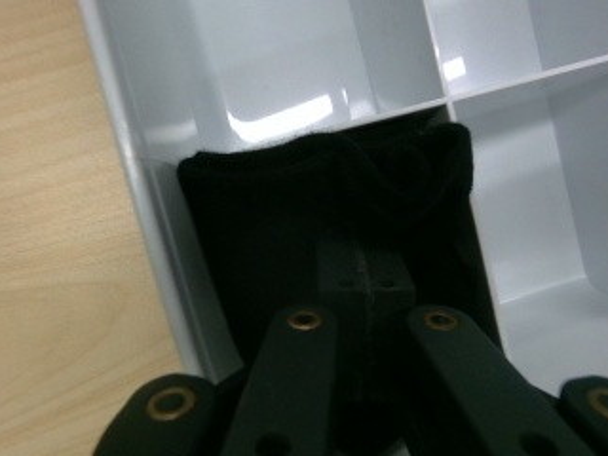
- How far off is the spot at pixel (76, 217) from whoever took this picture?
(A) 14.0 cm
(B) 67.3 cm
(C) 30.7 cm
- A
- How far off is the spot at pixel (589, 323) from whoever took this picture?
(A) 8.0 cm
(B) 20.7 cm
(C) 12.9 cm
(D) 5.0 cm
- C
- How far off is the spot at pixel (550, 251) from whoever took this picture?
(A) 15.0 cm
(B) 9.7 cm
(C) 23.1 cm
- A
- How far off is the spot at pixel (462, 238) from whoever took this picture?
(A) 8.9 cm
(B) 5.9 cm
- A
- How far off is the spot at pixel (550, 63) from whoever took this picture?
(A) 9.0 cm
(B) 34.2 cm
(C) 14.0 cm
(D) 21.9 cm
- C
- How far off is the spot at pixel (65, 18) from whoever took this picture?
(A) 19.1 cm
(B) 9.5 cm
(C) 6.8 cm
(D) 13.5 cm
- D
